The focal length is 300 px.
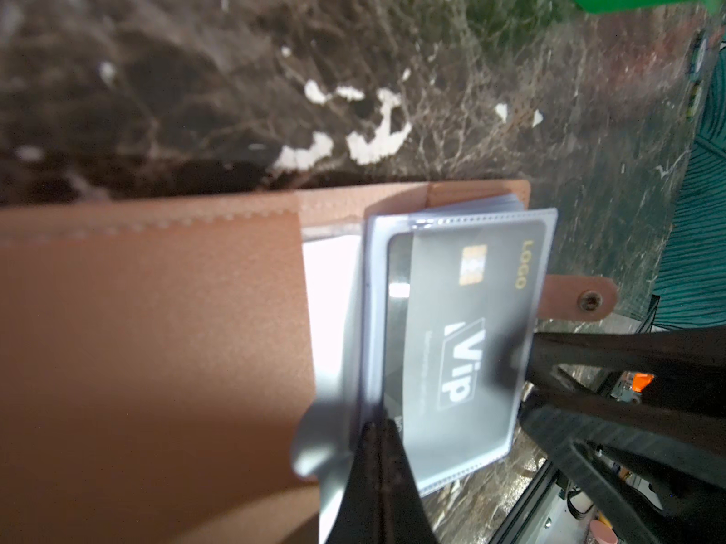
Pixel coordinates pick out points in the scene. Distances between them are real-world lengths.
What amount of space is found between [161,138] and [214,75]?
1.3cm

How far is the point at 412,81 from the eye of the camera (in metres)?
0.077

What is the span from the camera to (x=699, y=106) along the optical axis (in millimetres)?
346

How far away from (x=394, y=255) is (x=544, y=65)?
10.3cm

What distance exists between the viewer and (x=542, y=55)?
11.2cm

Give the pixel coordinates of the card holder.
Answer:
[139,329]

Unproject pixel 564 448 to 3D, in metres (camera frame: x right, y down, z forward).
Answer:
(0.063, 0.051, 0.094)

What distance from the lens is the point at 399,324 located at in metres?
0.084

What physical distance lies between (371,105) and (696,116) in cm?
51.6

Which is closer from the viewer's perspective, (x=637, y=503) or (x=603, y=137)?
(x=637, y=503)

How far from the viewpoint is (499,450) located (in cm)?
12.0

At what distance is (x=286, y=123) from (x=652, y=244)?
1.561 feet

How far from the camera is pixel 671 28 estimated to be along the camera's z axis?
20.5cm

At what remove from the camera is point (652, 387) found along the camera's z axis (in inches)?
4.65

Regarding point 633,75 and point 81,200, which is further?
point 633,75

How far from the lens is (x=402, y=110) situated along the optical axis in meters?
0.078

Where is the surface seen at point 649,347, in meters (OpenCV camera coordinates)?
(0.098, 0.024, 0.100)

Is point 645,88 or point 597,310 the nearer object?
point 597,310
